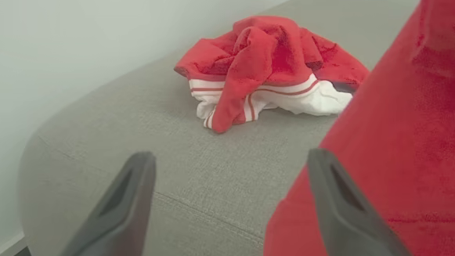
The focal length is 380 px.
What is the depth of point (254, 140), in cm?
41.7
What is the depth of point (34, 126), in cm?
63.4
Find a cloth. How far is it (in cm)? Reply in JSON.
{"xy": [260, 68], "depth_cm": 40.7}
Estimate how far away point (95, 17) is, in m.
0.673
